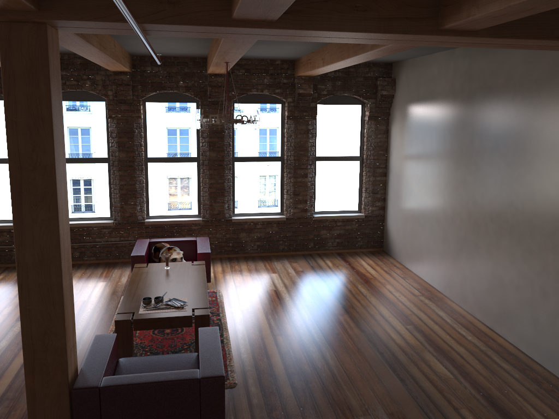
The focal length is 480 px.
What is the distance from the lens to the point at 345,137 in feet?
28.7

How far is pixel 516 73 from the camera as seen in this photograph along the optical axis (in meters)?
5.24

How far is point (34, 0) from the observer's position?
2.87 metres

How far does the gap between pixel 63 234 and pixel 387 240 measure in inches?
255

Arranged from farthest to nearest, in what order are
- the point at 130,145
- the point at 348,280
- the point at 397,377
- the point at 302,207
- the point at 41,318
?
the point at 302,207, the point at 130,145, the point at 348,280, the point at 397,377, the point at 41,318

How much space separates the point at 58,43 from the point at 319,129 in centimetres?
574

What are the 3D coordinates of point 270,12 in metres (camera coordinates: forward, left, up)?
(2.92, 0.05, 1.05)

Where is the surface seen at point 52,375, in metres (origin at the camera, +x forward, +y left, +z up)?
(3.46, 1.62, -1.35)

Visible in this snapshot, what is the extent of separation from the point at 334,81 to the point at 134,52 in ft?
10.9

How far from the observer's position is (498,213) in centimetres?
561

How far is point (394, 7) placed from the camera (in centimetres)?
337

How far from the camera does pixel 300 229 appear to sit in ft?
28.4

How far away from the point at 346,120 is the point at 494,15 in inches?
227

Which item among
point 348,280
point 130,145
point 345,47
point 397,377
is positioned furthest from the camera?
point 130,145

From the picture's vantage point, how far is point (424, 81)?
24.0ft

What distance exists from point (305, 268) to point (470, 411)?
401 centimetres

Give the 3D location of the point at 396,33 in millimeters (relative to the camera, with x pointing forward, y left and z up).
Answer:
(3398, -819, 1080)

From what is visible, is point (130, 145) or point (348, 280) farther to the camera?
point (130, 145)

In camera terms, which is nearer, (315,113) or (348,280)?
(348,280)

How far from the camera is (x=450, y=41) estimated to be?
3734mm

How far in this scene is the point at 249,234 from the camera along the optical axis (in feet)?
27.9

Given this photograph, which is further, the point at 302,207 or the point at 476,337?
the point at 302,207

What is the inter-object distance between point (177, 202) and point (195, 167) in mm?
675
